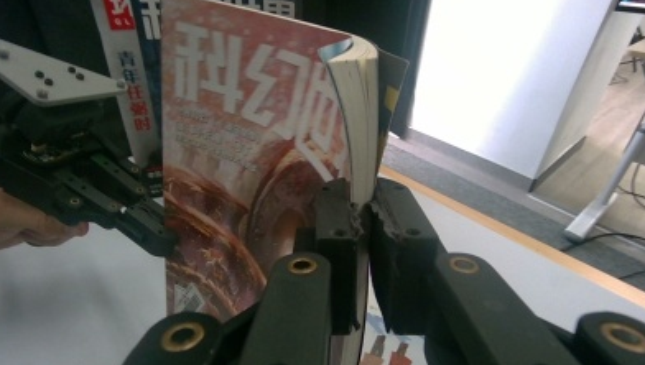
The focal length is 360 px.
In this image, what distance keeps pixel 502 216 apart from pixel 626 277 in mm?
469

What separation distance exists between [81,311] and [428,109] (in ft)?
6.05

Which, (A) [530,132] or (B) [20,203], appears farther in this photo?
(A) [530,132]

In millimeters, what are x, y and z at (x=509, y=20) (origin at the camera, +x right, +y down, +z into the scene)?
(778, -675, 1475)

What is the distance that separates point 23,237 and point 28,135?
0.10 metres

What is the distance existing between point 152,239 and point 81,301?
17.5cm

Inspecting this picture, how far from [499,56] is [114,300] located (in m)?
1.70

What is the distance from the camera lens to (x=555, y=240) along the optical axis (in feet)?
4.71

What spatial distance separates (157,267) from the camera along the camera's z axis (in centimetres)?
38.9

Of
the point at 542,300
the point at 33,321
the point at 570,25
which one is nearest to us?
the point at 33,321

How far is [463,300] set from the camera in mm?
61

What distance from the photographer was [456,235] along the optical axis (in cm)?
45.2

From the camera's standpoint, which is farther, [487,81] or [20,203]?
[487,81]

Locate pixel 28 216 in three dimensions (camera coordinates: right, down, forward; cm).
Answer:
(-21.2, 2.4, 25.8)

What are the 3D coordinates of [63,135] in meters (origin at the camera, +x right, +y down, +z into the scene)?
(-0.177, -0.032, 0.244)

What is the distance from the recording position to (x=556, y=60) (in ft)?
4.66

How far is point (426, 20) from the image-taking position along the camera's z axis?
166.7 cm

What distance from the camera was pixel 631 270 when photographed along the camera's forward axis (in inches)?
51.68

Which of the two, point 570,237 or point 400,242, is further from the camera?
point 570,237

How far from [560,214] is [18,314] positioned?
1.83 metres

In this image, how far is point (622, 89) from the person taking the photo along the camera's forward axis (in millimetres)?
3112

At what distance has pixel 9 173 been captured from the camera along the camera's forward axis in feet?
0.76

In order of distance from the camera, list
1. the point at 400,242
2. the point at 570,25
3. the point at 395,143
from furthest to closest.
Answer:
the point at 395,143, the point at 570,25, the point at 400,242
